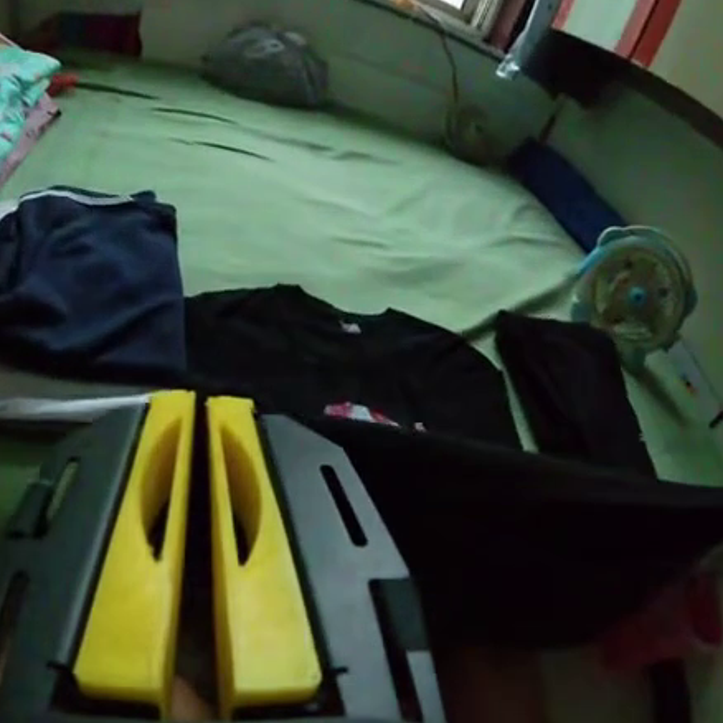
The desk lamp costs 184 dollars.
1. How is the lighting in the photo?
Rather dim
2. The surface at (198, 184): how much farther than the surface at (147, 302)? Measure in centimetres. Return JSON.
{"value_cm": 43.0}
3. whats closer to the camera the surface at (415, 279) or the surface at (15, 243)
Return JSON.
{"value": "surface at (15, 243)"}
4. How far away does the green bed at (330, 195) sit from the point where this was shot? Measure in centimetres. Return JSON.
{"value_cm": 127.2}
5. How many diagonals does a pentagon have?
A pentagon has five diagonals.
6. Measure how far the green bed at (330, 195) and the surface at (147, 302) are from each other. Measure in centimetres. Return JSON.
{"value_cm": 79.5}
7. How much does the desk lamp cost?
The desk lamp costs 184 dollars.
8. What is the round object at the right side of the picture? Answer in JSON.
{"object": "fan"}
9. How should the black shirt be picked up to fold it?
Gently, by its edges
